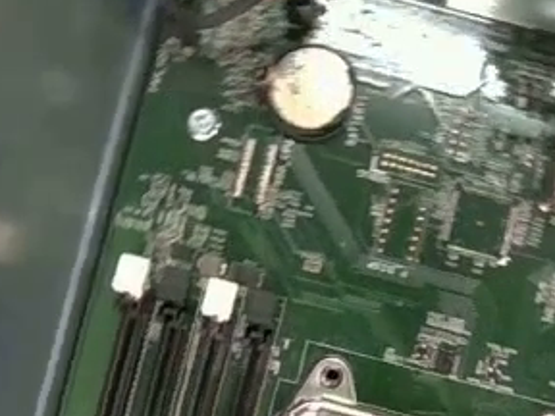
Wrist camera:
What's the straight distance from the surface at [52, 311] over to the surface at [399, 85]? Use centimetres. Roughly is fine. 10
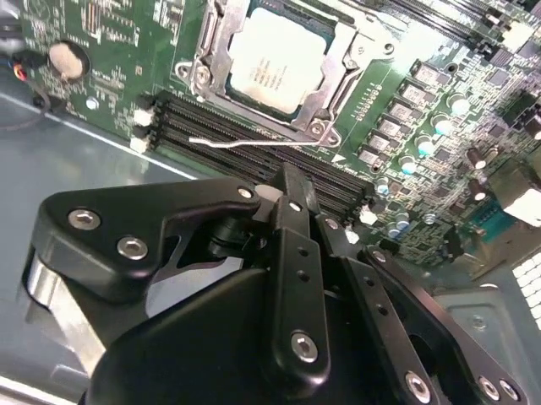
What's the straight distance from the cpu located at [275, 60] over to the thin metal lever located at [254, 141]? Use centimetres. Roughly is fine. 5
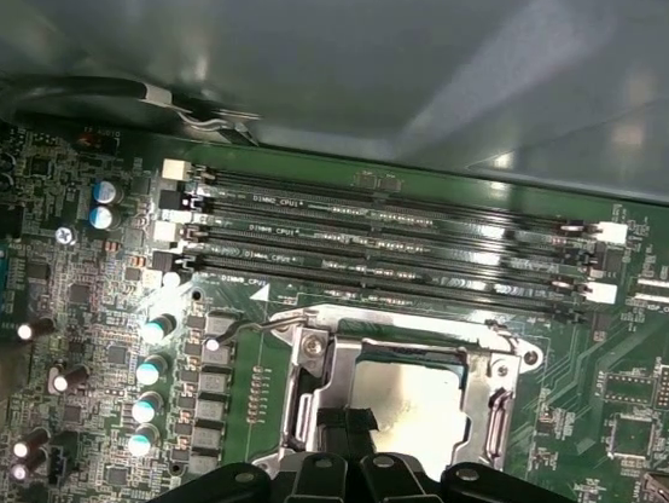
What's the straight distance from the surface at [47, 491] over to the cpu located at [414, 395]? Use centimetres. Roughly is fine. 14
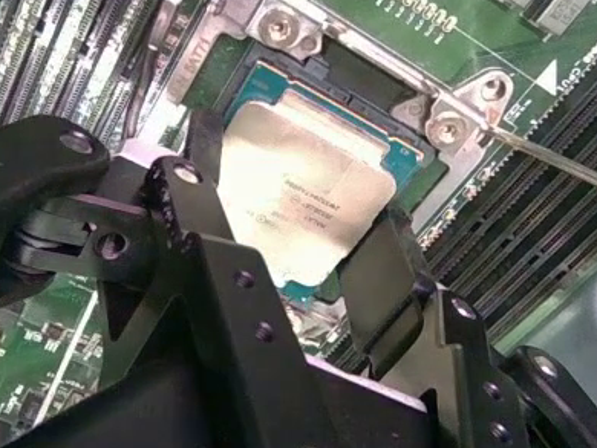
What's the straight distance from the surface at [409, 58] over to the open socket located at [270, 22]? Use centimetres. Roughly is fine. 3
